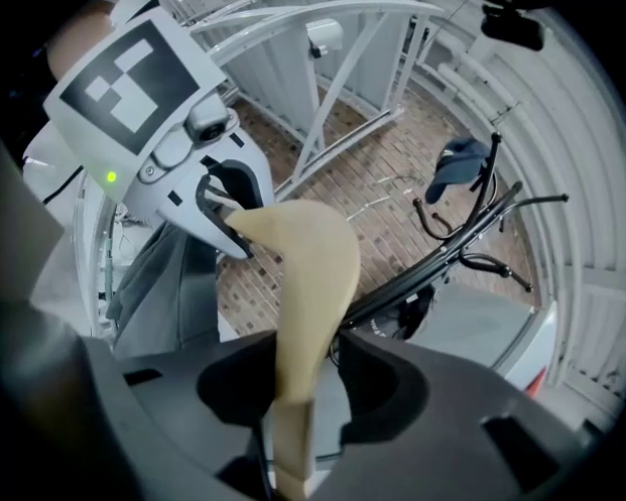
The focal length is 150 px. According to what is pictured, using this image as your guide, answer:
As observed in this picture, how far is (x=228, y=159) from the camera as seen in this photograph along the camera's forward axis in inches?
3.86

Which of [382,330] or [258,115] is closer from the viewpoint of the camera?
[382,330]

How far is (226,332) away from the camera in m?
0.807

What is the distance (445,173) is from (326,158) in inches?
21.15

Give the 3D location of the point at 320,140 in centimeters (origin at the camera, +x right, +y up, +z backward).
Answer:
(2.9, 46.9, -56.8)

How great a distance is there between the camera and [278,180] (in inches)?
30.40

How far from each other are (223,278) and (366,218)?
87.1 centimetres

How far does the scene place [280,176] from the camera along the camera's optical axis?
2.527 ft

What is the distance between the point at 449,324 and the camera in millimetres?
357

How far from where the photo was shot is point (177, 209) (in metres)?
0.081

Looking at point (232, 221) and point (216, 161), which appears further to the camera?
point (232, 221)

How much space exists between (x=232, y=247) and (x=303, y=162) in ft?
1.897

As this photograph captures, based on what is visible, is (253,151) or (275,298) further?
(275,298)

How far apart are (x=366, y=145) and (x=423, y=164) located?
0.337 meters

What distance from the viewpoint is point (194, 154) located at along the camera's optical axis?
76 mm

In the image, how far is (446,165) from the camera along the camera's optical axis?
237mm

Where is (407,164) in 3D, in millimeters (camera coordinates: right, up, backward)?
(507, 462, -676)
